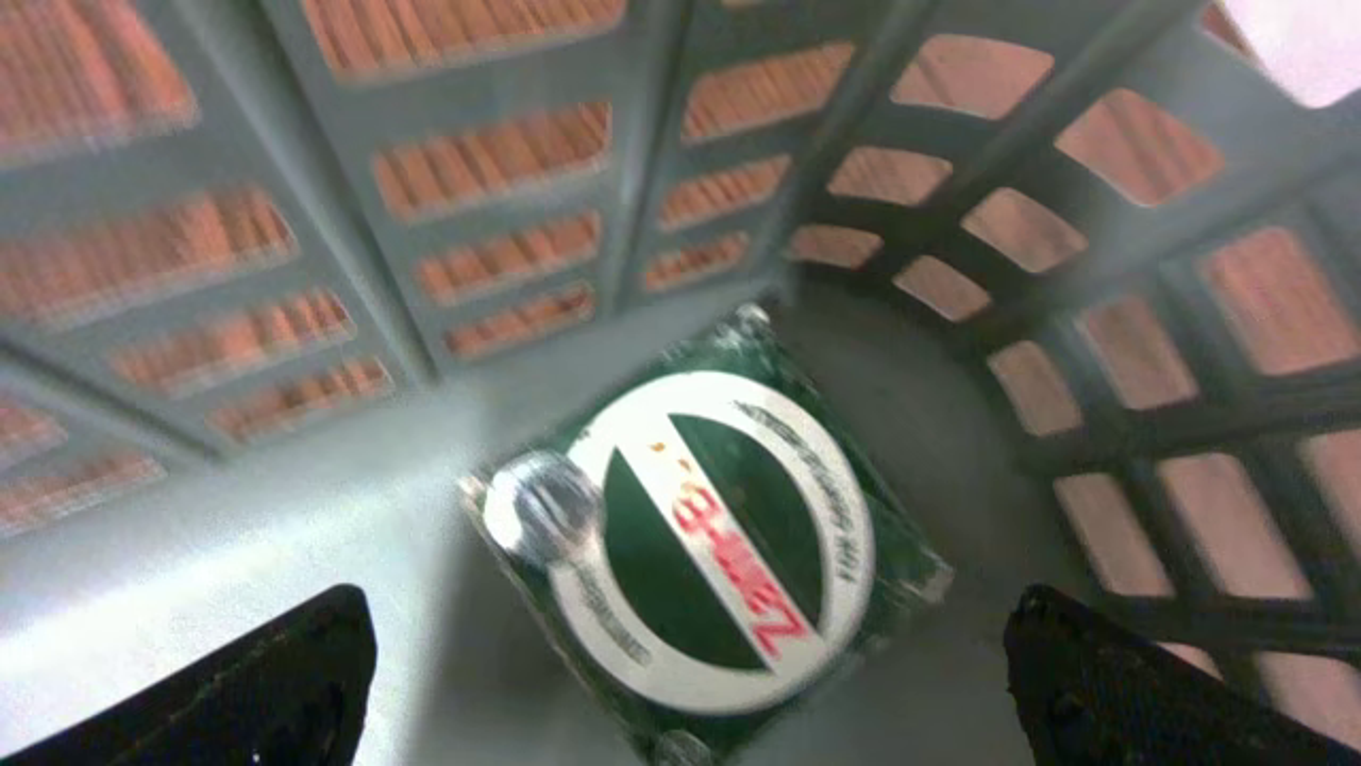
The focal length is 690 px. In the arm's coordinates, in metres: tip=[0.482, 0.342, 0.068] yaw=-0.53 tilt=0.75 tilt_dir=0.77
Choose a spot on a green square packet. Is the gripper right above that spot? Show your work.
Green square packet: at (713, 522)
Spot straight below the gripper: (647, 617)
Error right in the image ≈ 0.011 m
Error up in the image ≈ 0.016 m
Image right, in the arm's axes = (cos(yaw), sin(yaw)) = (cos(-0.53), sin(-0.53)) = (0.863, -0.506)
Image up, in the arm's axes = (-sin(yaw), cos(yaw)) = (0.506, 0.863)
Move = error right × image right + error up × image up = 0.011 × (0.863, -0.506) + 0.016 × (0.506, 0.863) = (0.018, 0.008) m
Goal = tip + move = (0.482, 0.342) + (0.018, 0.008) = (0.500, 0.350) m
Distance to move = √(0.018² + 0.008²) = 0.01970 m
Lined up (within 0.02 m)? 0.01970 < 0.02, so yes
